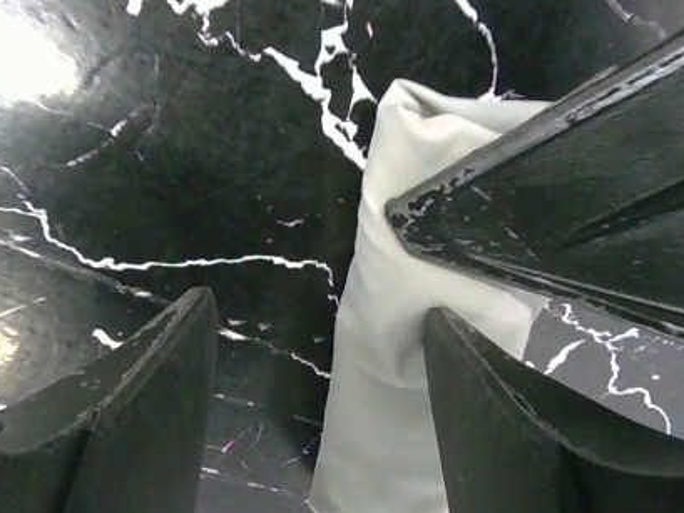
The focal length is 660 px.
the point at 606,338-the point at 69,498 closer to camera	The point at 69,498.
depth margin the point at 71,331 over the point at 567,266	2.7 centimetres.
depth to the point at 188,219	15.0 centimetres.
